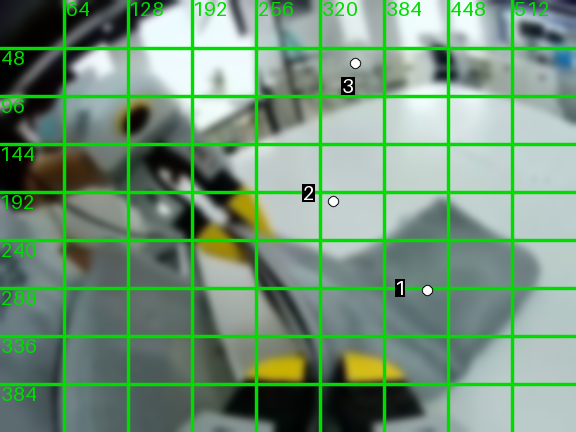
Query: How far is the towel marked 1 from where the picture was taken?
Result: 242 mm
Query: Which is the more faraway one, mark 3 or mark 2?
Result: Mark 3
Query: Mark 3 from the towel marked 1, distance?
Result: 3454 mm
